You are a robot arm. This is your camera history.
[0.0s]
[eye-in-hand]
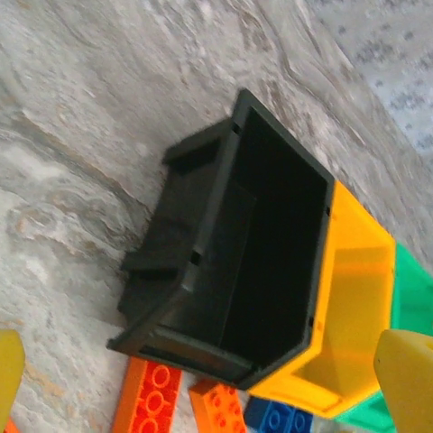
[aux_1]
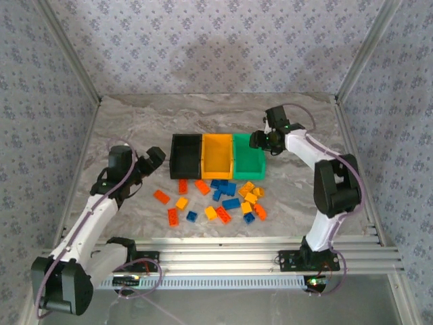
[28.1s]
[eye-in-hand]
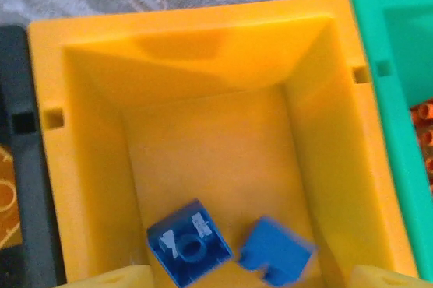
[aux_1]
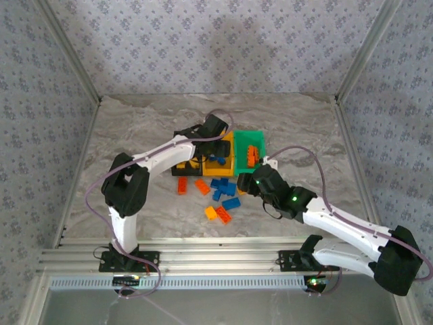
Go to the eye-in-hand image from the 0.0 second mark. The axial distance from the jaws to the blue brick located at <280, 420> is 13 cm.
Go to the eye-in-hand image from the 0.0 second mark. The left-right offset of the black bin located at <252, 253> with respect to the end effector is 5 cm right.
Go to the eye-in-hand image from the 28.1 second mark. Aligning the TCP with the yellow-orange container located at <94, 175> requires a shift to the left.
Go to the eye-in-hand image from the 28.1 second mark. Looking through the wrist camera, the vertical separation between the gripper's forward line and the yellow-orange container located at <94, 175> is 2 cm up.
